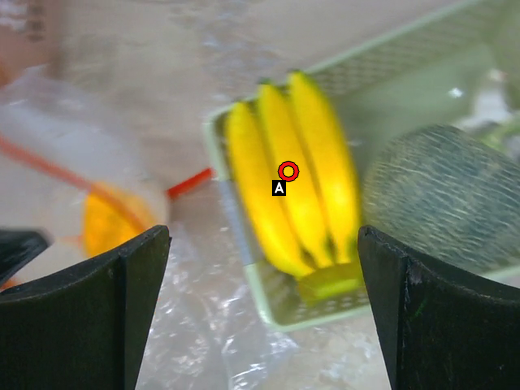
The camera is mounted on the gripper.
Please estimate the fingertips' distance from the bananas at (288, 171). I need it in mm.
Roughly 128 mm

